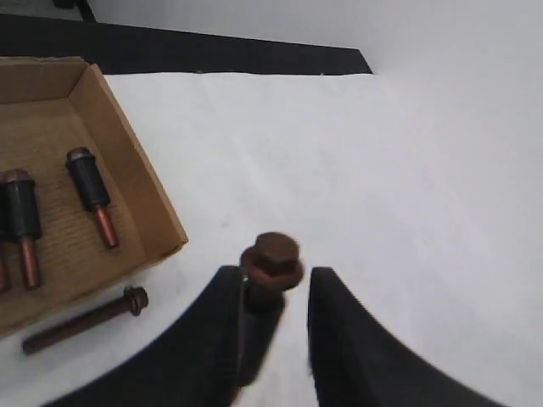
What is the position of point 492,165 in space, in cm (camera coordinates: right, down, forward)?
(32.4, -2.9, 62.1)

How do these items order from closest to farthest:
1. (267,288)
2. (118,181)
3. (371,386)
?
(371,386), (267,288), (118,181)

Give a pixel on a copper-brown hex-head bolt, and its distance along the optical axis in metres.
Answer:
(271, 254), 0.121 metres

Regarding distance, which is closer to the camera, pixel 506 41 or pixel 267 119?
pixel 267 119

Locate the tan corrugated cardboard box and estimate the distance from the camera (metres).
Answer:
[127,161], 0.308 metres

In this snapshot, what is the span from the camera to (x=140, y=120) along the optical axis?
36.5 centimetres

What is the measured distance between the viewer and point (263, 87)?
1.627 feet

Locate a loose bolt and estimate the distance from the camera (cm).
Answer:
(85, 318), 26.4 cm

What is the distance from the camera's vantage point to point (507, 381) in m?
0.52

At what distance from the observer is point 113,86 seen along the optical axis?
1.196 feet

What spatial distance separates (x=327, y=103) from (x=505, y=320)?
1.270ft

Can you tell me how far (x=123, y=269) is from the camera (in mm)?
295

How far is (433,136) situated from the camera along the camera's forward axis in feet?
2.20

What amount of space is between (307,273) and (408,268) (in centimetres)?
16.6

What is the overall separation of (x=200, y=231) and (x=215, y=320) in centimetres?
26.9

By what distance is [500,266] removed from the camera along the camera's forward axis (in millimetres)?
639

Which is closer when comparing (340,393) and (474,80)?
(340,393)

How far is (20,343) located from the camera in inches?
9.44

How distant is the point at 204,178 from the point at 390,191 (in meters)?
0.29

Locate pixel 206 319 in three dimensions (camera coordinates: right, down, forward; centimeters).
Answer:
(-1.3, 2.7, 8.5)
